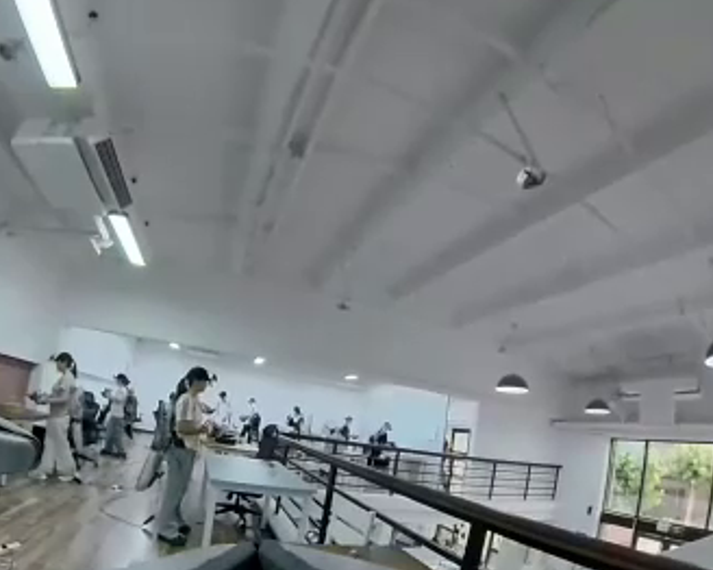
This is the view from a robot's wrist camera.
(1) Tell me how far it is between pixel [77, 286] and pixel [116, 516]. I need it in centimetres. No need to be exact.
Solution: They're about 391 cm apart.
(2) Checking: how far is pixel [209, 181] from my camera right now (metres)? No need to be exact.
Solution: 3.34 m.
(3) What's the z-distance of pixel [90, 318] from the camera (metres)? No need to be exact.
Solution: 4.14 m, roughly.
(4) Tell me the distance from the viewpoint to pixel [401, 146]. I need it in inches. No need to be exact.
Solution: It's 127 in away.
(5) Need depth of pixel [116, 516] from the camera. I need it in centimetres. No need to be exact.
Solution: Approximately 201 cm.
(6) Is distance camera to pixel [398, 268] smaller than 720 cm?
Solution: Yes
